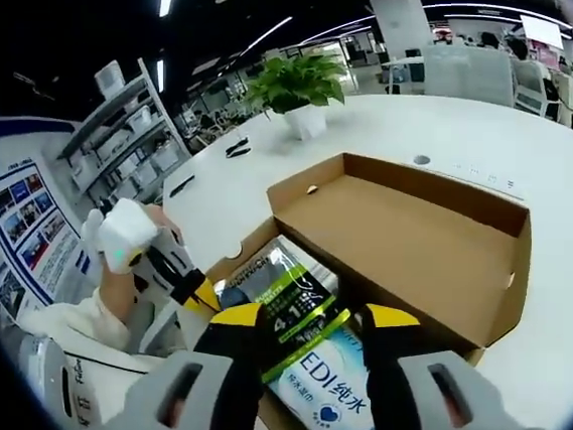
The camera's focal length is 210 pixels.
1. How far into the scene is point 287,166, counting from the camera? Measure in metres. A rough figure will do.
Its depth is about 0.63m.
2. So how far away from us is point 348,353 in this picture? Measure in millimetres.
Somewhere near 153mm.
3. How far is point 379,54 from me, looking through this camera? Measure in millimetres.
About 3682mm.
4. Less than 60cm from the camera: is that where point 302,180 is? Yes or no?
Yes
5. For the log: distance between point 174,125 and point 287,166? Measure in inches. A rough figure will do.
Around 73in, point to point.
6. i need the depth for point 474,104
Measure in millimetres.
That's 494mm.
